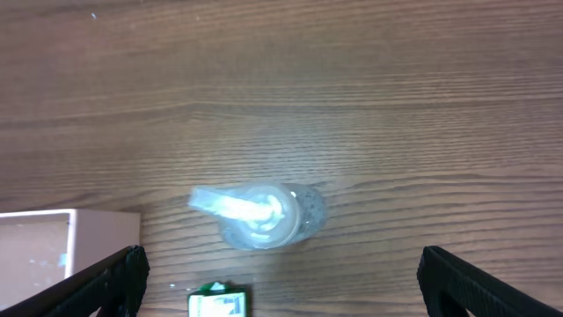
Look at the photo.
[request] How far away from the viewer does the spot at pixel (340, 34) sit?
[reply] The spot at pixel (340, 34) sits about 360 millimetres away.
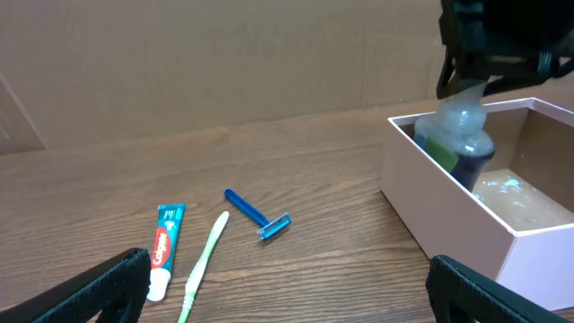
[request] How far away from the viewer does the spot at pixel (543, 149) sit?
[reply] The spot at pixel (543, 149) sits about 343 millimetres away.
